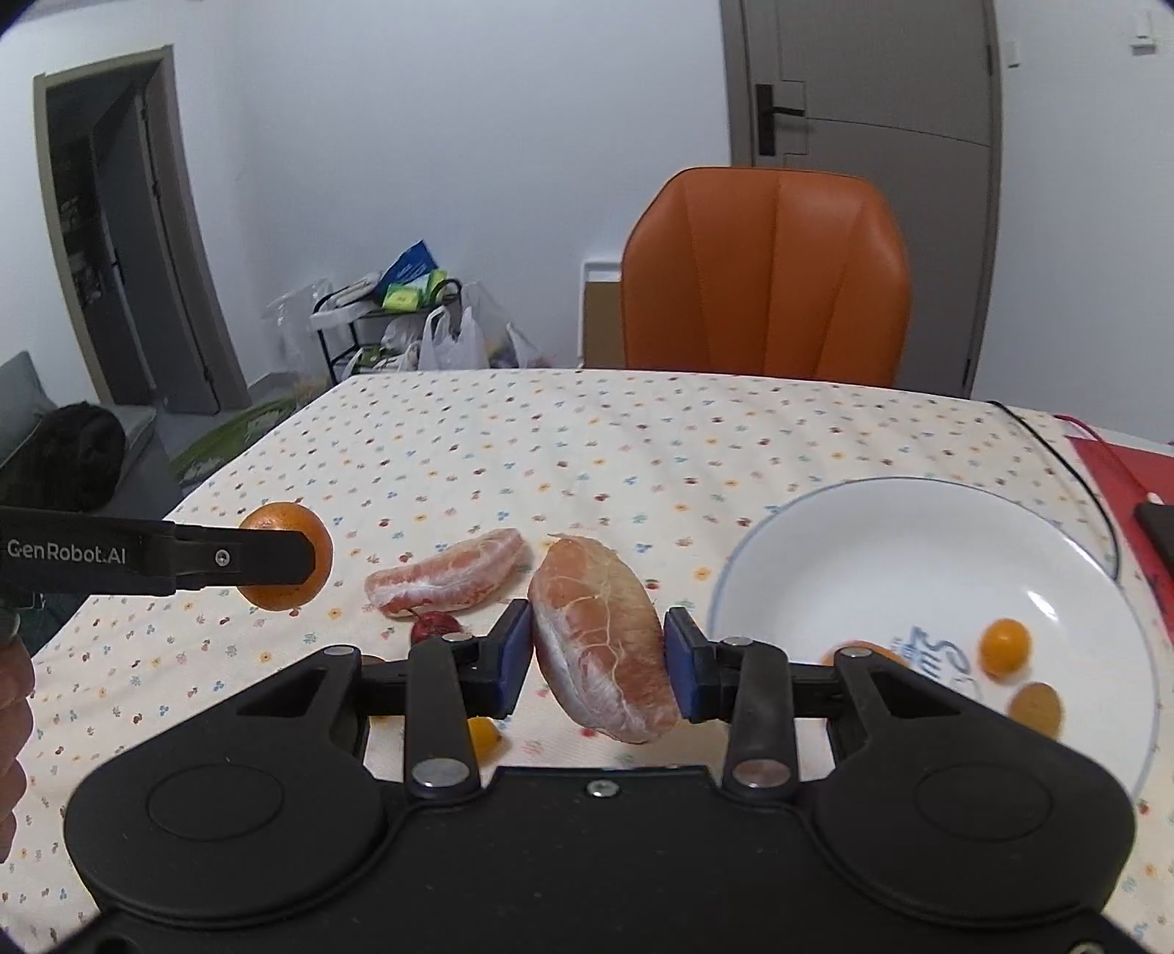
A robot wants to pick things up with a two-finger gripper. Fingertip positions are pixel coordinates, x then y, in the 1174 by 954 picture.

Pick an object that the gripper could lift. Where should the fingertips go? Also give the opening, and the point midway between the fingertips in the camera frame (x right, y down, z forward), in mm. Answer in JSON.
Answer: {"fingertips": [[961, 630], [1042, 680]], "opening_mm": 49, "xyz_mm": [178, 76, 187]}

